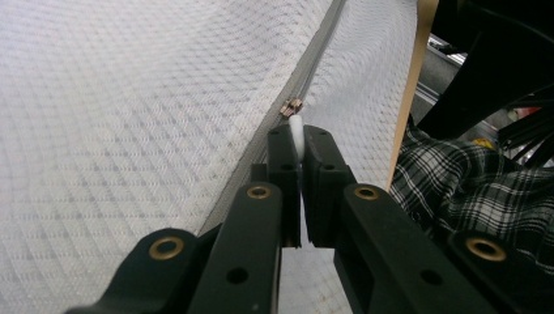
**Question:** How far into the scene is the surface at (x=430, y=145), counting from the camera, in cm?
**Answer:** roughly 31.9 centimetres

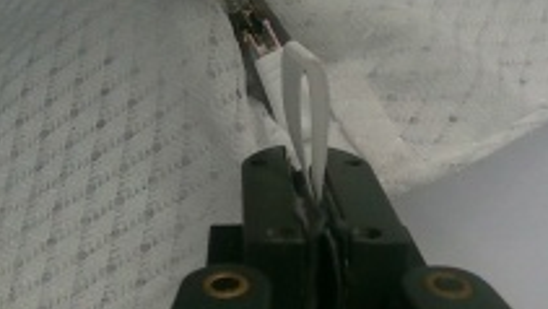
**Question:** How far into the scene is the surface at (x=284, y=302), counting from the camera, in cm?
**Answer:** roughly 7.8 centimetres

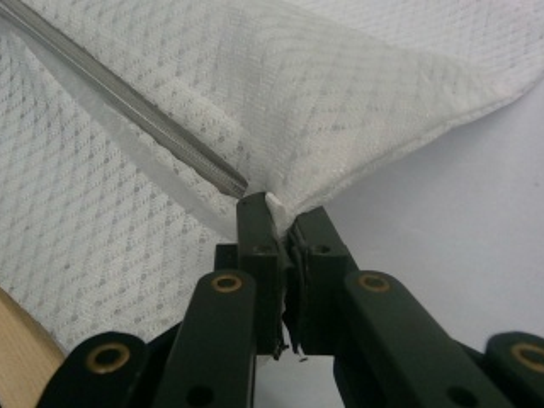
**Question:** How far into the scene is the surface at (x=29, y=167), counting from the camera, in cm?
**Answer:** roughly 15.9 centimetres

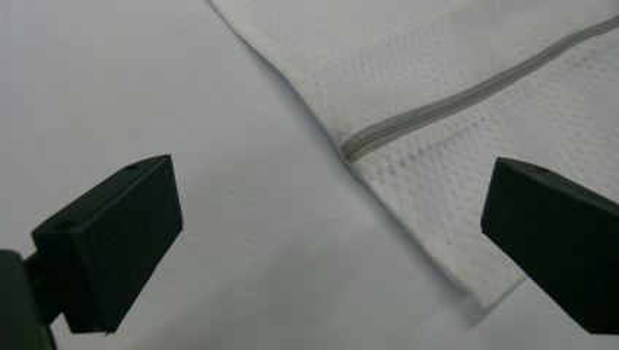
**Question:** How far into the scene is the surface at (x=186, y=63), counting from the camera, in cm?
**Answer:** roughly 21.7 centimetres

